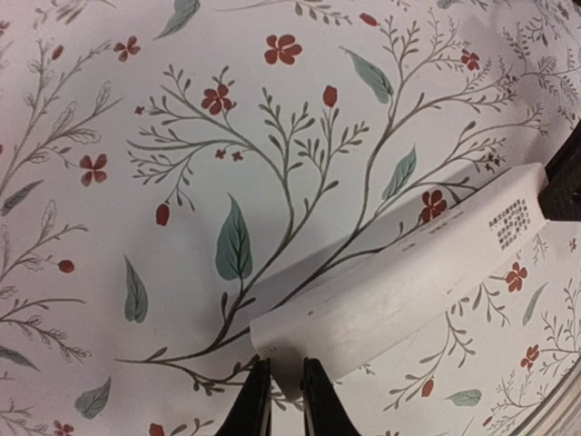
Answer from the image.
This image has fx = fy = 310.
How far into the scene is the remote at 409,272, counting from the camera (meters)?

0.100

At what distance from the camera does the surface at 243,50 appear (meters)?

0.118

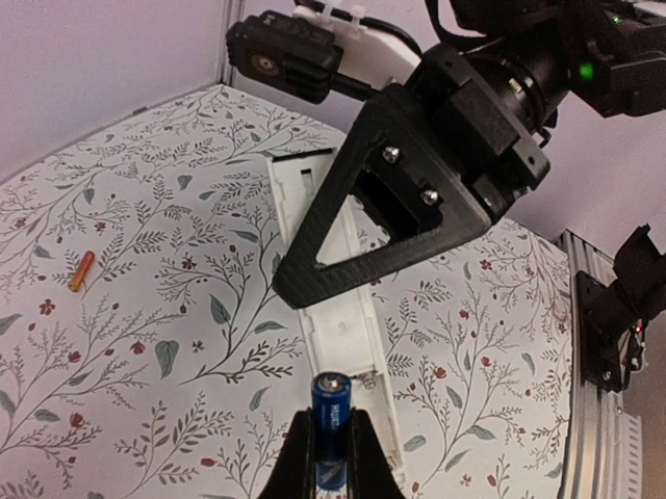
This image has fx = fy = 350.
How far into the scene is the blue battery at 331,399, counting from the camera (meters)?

0.082

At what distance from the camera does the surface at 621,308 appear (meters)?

0.327

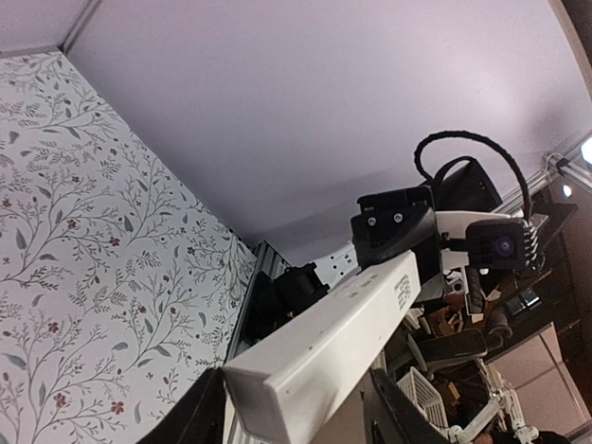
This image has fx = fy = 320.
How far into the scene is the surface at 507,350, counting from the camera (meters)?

2.923

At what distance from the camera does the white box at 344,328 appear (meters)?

0.109

